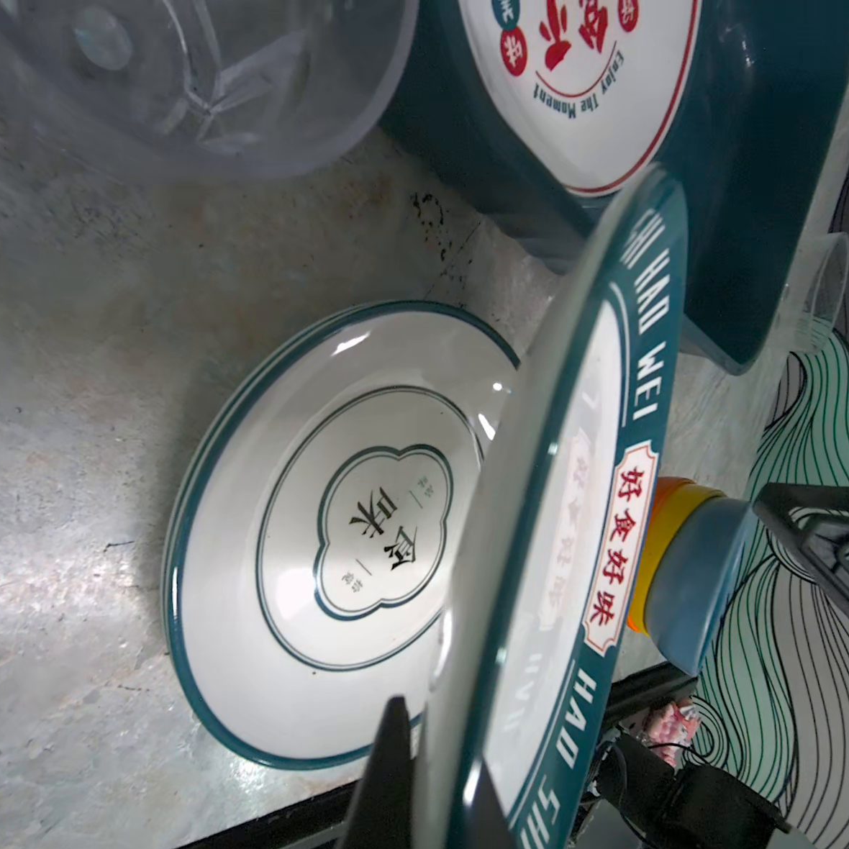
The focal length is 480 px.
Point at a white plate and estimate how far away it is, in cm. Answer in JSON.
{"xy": [321, 508], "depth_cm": 20.7}
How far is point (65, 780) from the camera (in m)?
0.175
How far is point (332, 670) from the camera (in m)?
0.231
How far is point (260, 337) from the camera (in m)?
0.185
